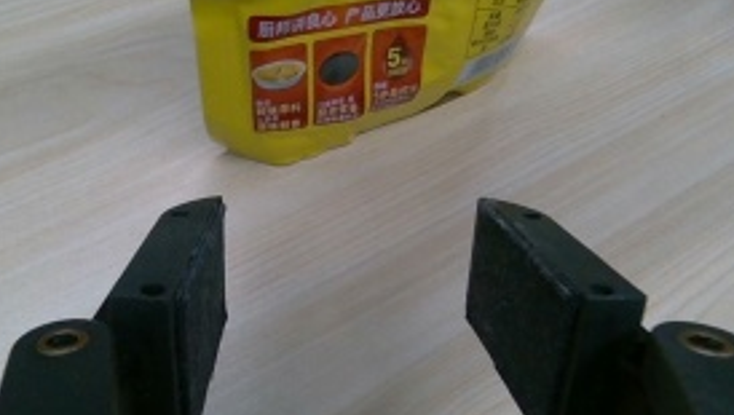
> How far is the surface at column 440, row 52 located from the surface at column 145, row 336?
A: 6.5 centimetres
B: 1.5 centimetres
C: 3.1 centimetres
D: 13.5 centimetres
D
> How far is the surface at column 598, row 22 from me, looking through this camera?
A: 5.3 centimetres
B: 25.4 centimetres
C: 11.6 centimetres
B
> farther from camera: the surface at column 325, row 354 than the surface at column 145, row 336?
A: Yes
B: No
A
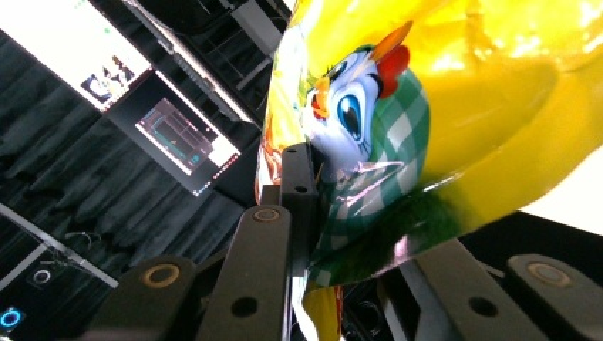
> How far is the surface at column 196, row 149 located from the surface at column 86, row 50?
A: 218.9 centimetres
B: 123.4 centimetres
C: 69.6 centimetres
C
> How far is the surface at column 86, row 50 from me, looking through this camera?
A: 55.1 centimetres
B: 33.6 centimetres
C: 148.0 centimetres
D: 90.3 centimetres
C
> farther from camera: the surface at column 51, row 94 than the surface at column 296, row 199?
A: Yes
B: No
A
